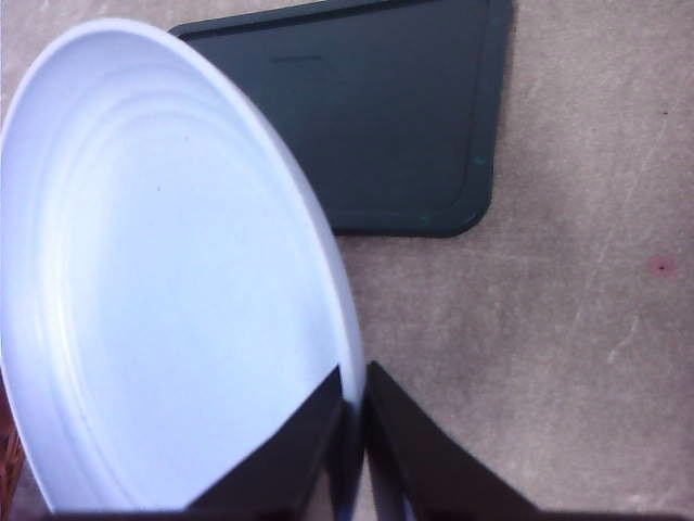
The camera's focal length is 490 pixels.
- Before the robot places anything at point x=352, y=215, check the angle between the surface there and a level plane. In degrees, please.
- 6 deg.
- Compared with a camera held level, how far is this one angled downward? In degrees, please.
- 61 deg.
